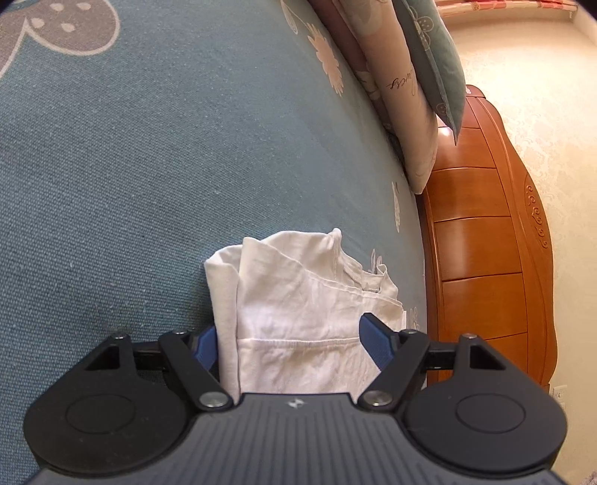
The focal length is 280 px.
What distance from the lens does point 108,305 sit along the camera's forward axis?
9.2 centimetres

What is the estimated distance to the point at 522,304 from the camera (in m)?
0.866

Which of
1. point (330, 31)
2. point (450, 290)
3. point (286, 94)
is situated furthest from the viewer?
point (450, 290)

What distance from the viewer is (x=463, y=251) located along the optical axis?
1018 millimetres

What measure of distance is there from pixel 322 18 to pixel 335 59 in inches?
5.32

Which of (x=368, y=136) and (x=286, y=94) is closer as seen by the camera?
(x=286, y=94)

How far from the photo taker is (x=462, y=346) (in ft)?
0.260

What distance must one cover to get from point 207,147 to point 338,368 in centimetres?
22.6

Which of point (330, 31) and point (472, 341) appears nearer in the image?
point (472, 341)

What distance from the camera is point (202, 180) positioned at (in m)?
0.147

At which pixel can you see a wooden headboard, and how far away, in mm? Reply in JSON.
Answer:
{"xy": [481, 261], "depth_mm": 978}

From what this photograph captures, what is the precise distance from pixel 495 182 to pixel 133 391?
1451mm

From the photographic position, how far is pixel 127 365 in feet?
0.220

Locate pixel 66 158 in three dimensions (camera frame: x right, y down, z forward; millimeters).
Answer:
(-93, -38, 79)

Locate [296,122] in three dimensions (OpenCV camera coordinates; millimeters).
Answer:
(1, -128, 256)

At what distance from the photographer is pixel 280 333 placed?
0.168 meters

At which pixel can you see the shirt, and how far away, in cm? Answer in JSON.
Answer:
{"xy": [298, 298], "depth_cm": 19.5}

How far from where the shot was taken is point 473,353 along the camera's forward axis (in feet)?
0.255

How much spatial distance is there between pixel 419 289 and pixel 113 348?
3.072 ft
